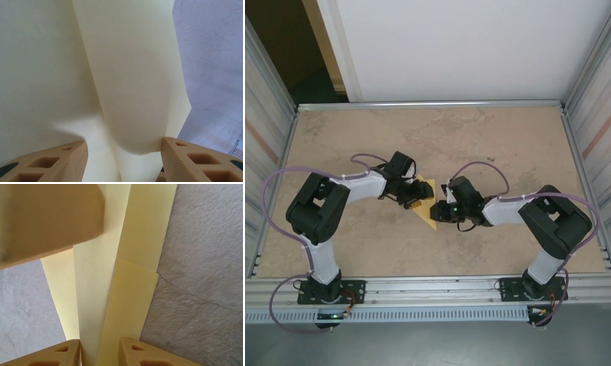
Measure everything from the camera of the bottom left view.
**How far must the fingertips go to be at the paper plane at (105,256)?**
4.3 centimeters in a straight line.

